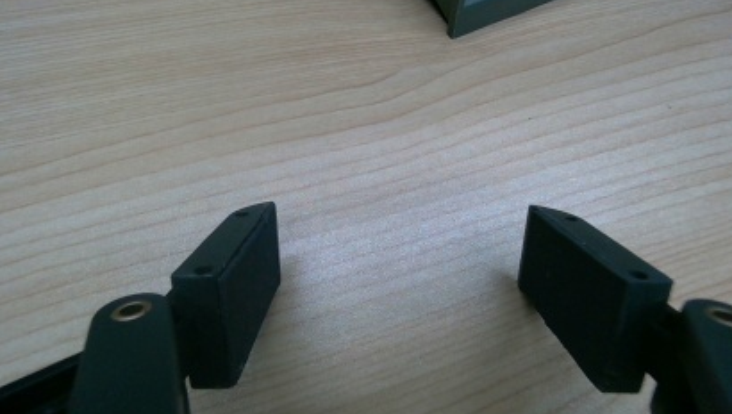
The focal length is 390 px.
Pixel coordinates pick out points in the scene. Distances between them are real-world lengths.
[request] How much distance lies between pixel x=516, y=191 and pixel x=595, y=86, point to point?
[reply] 0.060 m
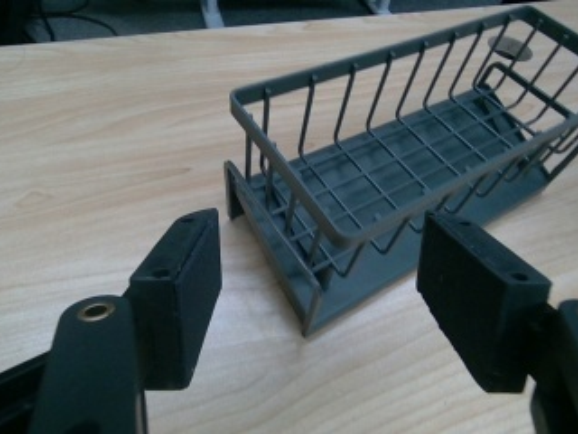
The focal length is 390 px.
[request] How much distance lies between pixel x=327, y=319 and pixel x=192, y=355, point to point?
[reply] 0.150 m
